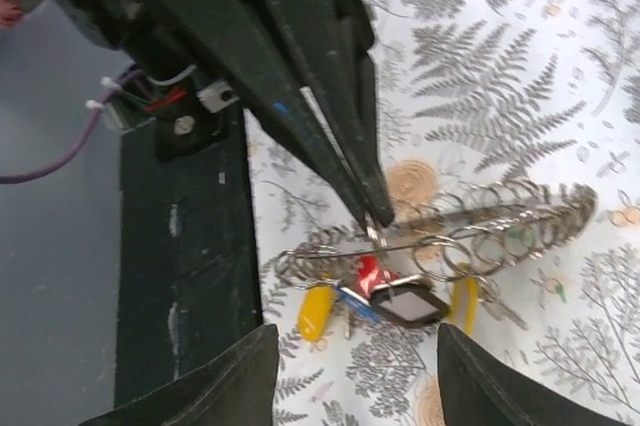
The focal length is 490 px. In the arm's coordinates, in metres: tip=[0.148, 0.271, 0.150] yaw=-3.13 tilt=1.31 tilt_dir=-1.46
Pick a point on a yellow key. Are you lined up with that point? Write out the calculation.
Yellow key: at (317, 304)
Going straight down, the gripper lands at: (444, 404)
Error right in the image ≈ -0.070 m
Error up in the image ≈ 0.059 m
Image right, in the arm's axes = (cos(yaw), sin(yaw)) = (cos(-3.13), sin(-3.13)) = (-1.000, -0.012)
Image up, in the arm's axes = (-sin(yaw), cos(yaw)) = (0.012, -1.000)
Move = error right × image right + error up × image up = -0.070 × (-1.000, -0.012) + 0.059 × (0.012, -1.000) = (0.071, -0.058) m
New position = tip + move = (0.148, 0.271) + (0.071, -0.058) = (0.219, 0.213) m
Distance to move = √(0.071² + (-0.058)²) = 0.092 m
Lined up (within 0.02 m)? 0.092 ≥ 0.02, so no
